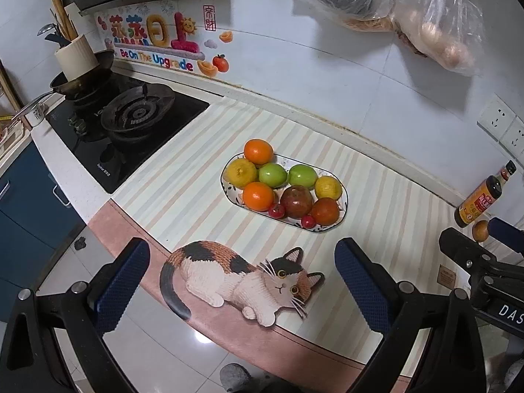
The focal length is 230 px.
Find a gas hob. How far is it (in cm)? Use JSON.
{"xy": [129, 129], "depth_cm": 55.5}
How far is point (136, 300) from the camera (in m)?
0.985
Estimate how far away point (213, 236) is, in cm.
43.4
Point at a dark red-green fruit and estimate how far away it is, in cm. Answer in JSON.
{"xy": [297, 201], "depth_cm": 41.0}
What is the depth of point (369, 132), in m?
0.518
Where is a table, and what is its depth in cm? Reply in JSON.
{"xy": [387, 217], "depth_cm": 44.3}
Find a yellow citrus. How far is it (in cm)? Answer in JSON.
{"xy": [240, 173], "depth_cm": 44.3}
